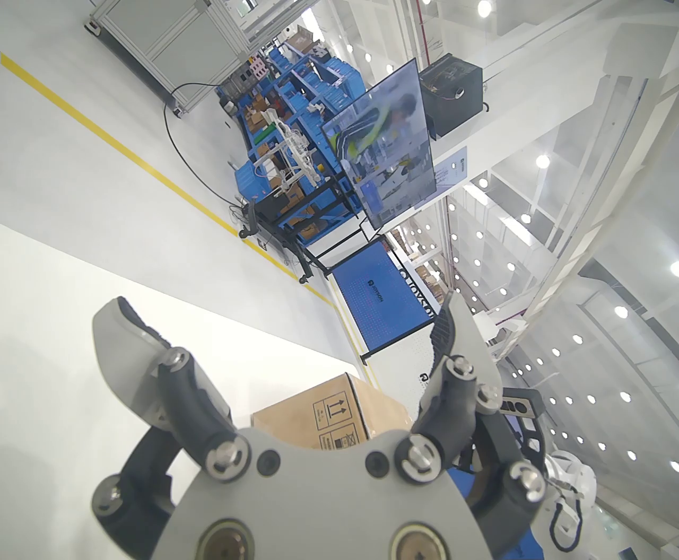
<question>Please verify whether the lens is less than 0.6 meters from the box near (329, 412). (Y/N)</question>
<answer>Y.</answer>
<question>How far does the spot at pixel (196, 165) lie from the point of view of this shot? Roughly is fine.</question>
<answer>2.2 meters.</answer>
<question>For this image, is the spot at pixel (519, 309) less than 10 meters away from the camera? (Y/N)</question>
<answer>Y.</answer>
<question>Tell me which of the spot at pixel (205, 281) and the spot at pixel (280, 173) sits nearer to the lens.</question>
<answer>The spot at pixel (205, 281).</answer>
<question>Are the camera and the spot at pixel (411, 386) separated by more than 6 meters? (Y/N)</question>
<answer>N.</answer>
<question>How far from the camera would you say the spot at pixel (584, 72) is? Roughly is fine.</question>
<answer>2.7 meters.</answer>
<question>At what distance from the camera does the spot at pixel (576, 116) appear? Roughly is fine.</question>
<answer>3.4 meters.</answer>
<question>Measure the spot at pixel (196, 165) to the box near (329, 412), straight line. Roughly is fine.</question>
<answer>2.5 meters.</answer>
